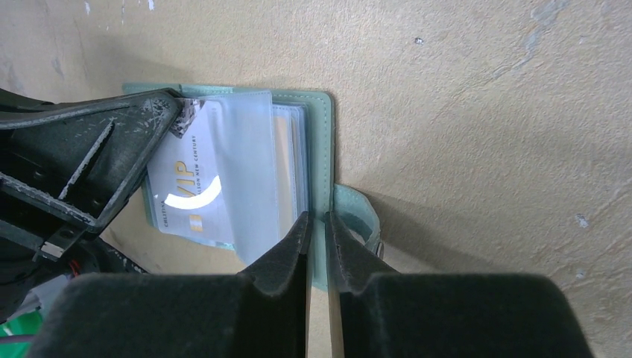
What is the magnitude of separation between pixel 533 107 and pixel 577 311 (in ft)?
0.242

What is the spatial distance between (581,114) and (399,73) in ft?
0.187

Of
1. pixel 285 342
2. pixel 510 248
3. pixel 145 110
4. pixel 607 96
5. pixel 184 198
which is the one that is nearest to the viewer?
pixel 285 342

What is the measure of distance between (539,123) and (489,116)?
0.014m

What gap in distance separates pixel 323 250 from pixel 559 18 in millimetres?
125

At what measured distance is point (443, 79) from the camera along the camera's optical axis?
110 mm

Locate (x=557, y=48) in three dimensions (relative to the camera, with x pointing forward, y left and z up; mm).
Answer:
(91, -67, 39)

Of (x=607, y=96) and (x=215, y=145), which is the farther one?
(x=215, y=145)

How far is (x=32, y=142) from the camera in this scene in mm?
166

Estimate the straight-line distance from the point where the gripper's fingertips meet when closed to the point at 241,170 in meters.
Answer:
0.047

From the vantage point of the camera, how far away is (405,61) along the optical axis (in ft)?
0.377

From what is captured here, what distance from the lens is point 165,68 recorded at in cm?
18.8

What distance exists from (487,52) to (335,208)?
0.086 meters

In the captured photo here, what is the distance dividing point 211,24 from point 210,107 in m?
0.040

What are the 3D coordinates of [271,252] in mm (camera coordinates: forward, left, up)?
(95, 15, -20)

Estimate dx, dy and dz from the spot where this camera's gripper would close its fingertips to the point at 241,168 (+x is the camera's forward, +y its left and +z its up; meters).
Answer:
(0.014, 0.039, 0.023)

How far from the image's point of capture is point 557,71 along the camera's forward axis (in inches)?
3.65

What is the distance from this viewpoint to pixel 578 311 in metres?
0.112

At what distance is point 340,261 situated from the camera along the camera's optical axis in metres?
0.088

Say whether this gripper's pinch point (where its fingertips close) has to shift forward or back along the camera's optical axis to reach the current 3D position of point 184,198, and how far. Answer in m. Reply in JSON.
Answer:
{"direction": "forward", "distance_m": 0.038}

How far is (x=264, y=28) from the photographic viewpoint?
14.2cm

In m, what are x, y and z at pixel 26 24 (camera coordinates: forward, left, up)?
(0.266, 0.246, 0.132)

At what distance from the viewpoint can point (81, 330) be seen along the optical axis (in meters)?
0.031

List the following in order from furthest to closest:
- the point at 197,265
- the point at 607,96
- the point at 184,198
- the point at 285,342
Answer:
the point at 197,265, the point at 184,198, the point at 607,96, the point at 285,342

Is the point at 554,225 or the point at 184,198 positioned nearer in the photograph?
the point at 554,225

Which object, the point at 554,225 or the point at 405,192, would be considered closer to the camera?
the point at 554,225

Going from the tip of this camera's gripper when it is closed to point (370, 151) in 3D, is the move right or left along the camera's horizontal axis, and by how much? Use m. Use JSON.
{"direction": "right", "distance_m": 0.022}
